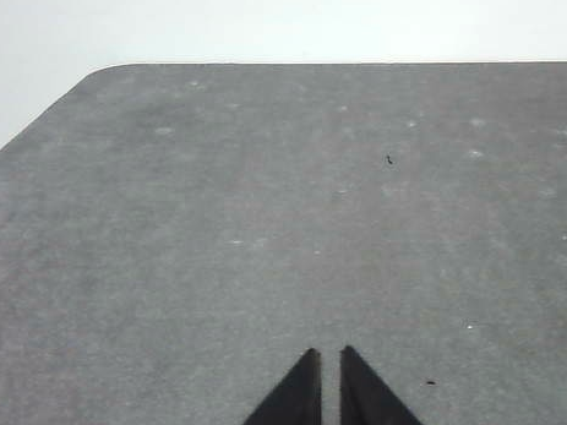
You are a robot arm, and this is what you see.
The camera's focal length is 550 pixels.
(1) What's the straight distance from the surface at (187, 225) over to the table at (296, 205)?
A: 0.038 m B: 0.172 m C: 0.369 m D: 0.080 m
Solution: D
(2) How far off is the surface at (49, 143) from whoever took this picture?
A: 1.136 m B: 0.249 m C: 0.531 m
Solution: C
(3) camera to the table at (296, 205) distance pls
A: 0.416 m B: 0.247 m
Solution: A
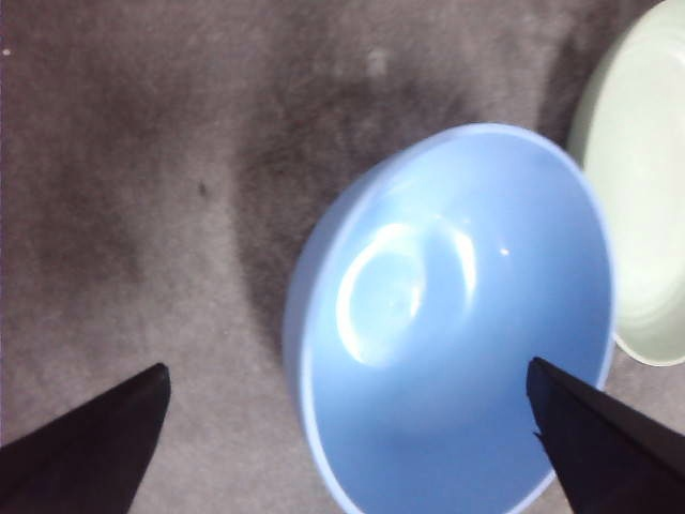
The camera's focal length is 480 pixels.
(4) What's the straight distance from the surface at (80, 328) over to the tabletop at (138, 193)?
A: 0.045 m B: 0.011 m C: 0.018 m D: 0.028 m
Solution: A
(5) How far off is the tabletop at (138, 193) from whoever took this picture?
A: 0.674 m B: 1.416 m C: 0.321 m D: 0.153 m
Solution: D
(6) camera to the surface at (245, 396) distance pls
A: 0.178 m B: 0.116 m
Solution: A
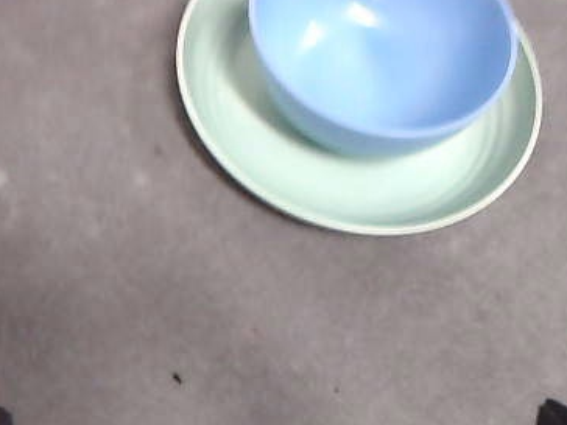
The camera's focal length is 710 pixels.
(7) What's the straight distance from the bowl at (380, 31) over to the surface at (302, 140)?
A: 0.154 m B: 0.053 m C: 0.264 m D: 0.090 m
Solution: D
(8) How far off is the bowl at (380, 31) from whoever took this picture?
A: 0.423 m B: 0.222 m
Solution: A
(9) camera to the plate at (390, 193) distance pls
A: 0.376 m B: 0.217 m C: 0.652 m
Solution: A
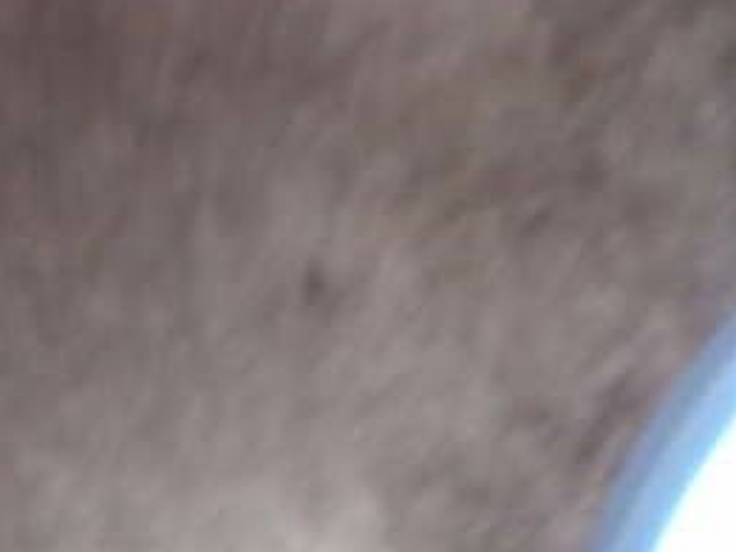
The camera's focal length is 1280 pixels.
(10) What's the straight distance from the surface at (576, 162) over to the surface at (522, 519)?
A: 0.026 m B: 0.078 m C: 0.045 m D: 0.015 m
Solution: C
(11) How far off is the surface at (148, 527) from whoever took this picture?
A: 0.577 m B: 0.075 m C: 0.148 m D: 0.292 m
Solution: C
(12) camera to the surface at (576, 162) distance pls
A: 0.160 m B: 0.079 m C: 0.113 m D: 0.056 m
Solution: A
